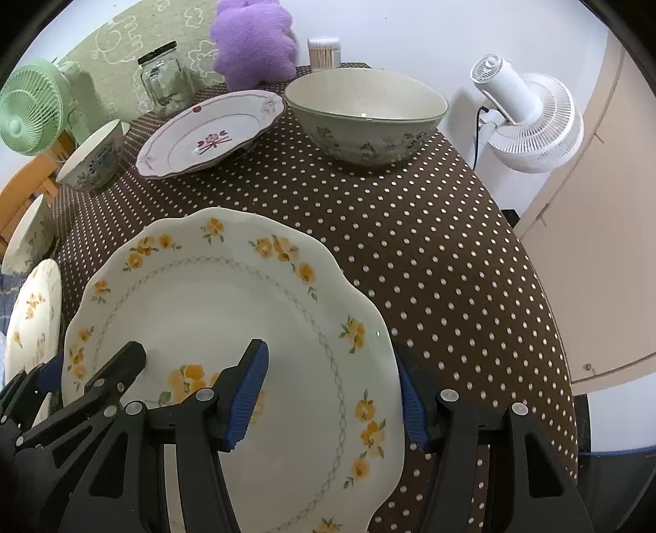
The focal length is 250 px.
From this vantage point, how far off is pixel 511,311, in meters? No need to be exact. It's roughly 0.14 meters from the lens.
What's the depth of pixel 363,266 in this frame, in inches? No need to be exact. The depth is 6 inches.
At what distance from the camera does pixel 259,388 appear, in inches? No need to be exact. The depth is 4 inches.
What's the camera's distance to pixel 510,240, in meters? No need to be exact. About 0.16 meters.
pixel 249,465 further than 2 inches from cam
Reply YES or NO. YES
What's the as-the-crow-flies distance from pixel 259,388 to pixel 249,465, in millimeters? They're about 50 millimeters apart.
